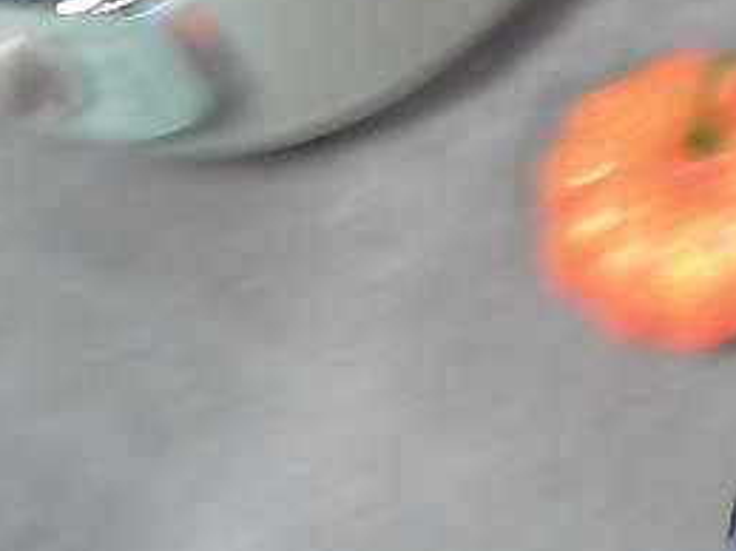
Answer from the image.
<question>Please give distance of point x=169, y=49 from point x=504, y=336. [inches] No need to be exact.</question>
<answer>5 in</answer>
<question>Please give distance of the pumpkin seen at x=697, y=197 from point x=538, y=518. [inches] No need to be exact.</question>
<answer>4 in</answer>
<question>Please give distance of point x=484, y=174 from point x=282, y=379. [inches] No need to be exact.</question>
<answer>4 in</answer>
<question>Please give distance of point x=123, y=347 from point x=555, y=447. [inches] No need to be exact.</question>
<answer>6 in</answer>
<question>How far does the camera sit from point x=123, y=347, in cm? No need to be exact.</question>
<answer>44 cm</answer>
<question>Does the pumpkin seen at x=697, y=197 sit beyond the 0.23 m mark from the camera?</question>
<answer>yes</answer>
